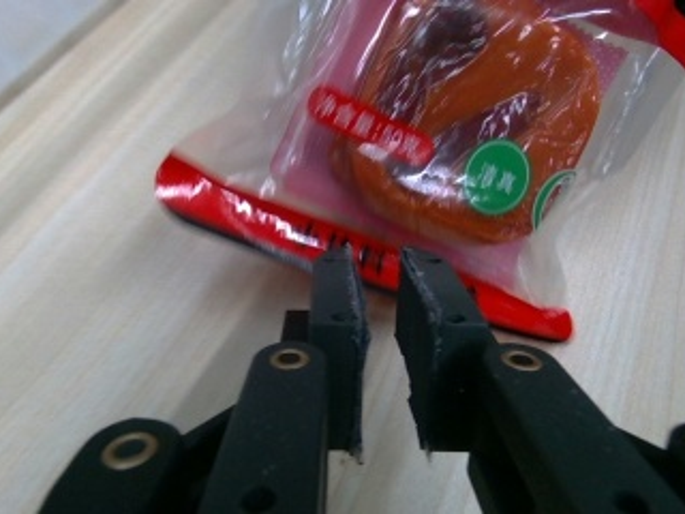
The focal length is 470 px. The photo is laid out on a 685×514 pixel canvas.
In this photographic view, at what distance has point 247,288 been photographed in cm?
13.1

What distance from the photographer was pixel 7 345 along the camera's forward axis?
0.116 meters

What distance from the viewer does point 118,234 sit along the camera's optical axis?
0.132m

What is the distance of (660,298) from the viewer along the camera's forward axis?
14.7cm

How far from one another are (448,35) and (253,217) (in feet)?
0.224

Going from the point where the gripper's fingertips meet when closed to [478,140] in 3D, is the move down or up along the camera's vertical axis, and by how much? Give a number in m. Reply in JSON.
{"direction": "up", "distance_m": 0.038}

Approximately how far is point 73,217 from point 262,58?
0.084 metres

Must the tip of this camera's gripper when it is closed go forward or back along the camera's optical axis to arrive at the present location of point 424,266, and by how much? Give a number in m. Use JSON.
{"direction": "back", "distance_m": 0.024}

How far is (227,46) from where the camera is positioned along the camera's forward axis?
166 millimetres

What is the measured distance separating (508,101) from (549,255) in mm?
53

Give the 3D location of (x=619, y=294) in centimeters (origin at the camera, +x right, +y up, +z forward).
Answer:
(8.7, -1.2, 14.5)

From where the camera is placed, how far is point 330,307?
77 mm

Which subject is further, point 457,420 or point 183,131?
point 183,131

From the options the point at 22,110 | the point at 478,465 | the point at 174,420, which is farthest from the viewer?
the point at 22,110

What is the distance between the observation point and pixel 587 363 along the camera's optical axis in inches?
5.30

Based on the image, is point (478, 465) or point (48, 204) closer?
point (478, 465)

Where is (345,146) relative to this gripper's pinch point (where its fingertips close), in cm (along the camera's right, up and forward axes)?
(-0.7, 3.6, 0.8)

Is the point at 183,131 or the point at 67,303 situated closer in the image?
the point at 67,303

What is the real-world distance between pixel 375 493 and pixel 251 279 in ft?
0.212

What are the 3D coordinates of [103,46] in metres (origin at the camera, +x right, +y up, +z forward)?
(-0.083, 0.073, 0.159)

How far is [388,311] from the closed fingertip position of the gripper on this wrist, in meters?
0.015

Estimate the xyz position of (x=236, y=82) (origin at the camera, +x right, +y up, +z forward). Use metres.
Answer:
(-0.037, 0.060, 0.160)

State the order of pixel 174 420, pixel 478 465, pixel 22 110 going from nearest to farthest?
pixel 478 465, pixel 174 420, pixel 22 110

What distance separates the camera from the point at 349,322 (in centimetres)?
7.3

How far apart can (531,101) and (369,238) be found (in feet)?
0.179

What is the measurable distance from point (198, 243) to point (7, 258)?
0.167 feet

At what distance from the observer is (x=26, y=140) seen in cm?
14.0
